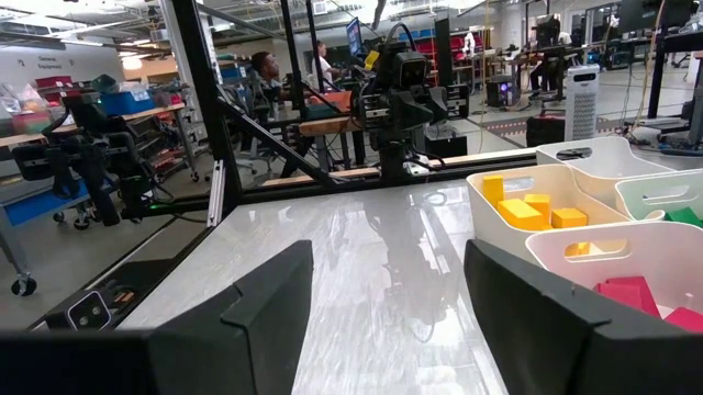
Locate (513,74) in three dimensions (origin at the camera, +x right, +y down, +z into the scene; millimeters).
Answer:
(1842, -1419, 4075)

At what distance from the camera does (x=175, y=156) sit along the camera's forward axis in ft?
11.768

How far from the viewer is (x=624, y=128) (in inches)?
100.99

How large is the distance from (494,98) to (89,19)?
4.886 m

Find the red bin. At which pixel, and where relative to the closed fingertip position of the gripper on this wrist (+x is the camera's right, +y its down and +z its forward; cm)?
(571, 255), offset (19.7, 3.6, 22.8)

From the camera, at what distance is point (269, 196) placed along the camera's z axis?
85.5 cm

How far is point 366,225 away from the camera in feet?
2.074

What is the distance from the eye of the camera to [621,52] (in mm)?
3364

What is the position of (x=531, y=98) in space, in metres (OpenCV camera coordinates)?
(2.036, -1.138, 4.061)

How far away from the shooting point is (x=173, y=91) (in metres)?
3.679

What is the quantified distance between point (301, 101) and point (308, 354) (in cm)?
175.5

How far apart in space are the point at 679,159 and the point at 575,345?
280.1 centimetres

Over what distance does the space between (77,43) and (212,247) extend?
4875mm

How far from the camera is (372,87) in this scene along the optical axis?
1.869 feet

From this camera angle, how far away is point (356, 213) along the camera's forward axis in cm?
68.8

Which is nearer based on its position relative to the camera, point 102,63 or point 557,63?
point 557,63

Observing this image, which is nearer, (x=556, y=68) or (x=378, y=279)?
(x=378, y=279)

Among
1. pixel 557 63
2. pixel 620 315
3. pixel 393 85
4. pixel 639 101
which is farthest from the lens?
pixel 557 63
